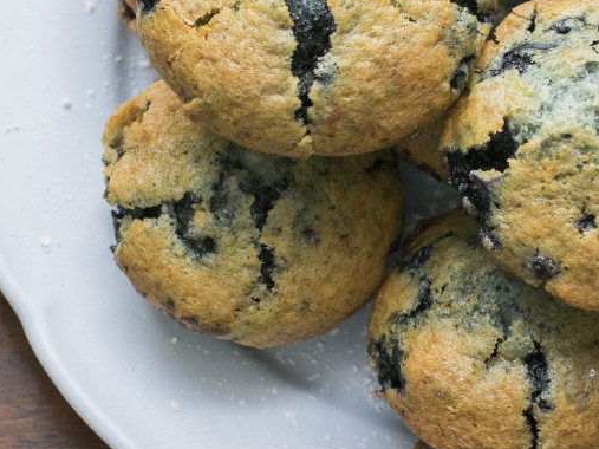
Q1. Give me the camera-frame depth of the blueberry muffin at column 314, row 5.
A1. It's roughly 28.2 centimetres from the lens.

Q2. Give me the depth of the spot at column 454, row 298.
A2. It's roughly 31.7 centimetres from the lens.

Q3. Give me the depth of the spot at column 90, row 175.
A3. It's roughly 36.7 centimetres from the lens.

